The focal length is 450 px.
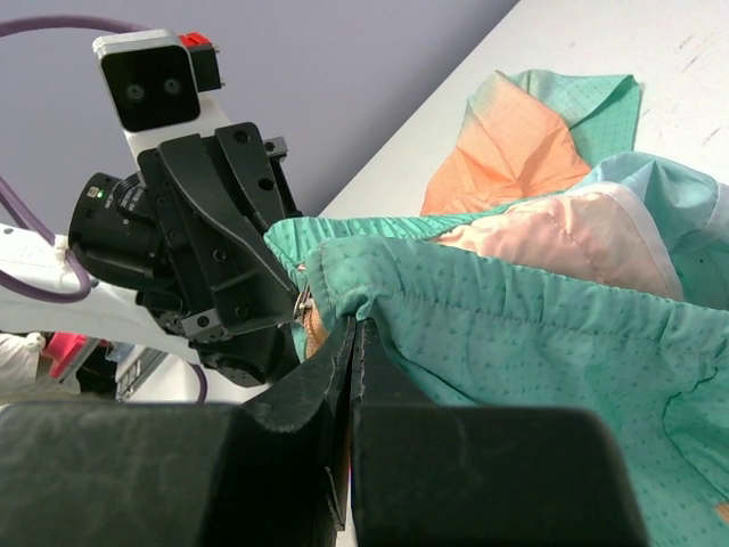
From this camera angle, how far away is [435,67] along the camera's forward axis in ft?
2.198

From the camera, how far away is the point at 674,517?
0.712 feet

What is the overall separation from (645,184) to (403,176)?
433 mm

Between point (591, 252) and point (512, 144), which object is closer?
point (591, 252)

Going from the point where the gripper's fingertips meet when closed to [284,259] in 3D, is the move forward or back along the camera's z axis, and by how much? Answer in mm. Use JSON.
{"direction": "forward", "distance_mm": 25}

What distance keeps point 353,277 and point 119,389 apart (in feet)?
3.439

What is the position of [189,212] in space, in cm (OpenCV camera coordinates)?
(-8.9, -2.8, 21.5)

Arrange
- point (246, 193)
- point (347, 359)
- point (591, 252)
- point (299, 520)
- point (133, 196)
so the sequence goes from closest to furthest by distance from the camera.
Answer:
point (299, 520) → point (347, 359) → point (591, 252) → point (246, 193) → point (133, 196)

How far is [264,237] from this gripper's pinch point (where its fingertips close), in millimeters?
62

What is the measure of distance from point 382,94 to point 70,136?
0.432m

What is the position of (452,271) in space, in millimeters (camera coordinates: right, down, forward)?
(25, 0, 142)

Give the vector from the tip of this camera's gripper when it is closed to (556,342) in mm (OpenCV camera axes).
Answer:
(70, 7, 9)

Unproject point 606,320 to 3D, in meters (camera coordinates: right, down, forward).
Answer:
(0.084, 0.018, 0.160)

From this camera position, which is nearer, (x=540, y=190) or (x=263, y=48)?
(x=540, y=190)

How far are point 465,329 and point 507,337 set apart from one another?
17mm

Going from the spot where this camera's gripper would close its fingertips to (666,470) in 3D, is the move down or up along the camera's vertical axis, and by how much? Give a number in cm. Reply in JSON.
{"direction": "down", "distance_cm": 8.0}

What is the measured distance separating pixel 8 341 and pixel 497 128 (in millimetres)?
1489

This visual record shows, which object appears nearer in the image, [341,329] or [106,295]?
[341,329]

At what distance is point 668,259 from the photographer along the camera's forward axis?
7.05 inches

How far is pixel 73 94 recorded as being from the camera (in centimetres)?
55.8

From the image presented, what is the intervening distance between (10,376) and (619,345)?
5.418ft

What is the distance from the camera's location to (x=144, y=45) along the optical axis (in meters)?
0.214

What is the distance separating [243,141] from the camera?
0.761ft

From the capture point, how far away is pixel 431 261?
141 millimetres

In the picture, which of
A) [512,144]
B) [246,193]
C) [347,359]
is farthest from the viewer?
[512,144]

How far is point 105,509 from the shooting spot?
0.096ft

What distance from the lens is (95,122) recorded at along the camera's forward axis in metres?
0.584
